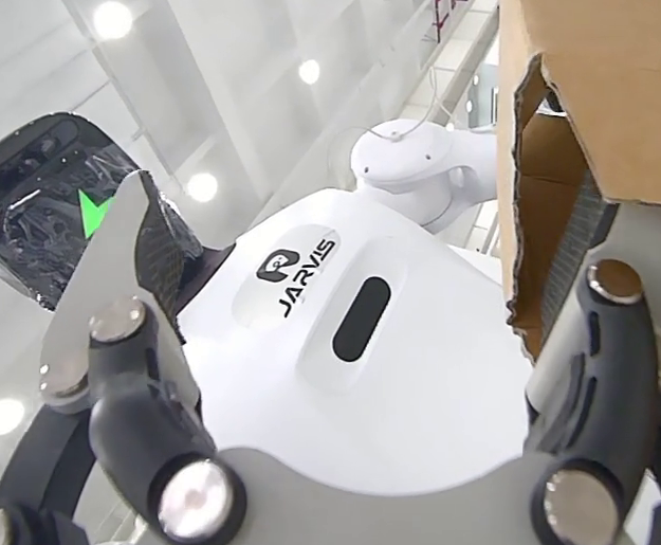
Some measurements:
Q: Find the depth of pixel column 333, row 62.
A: Around 504.1 centimeters.
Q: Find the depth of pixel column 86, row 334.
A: Around 9.5 centimeters.
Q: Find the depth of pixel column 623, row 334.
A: Around 7.4 centimeters.
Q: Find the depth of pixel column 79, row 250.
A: Around 49.2 centimeters.
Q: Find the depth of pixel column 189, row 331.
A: Around 42.8 centimeters.
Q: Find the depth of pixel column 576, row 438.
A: Around 7.0 centimeters.
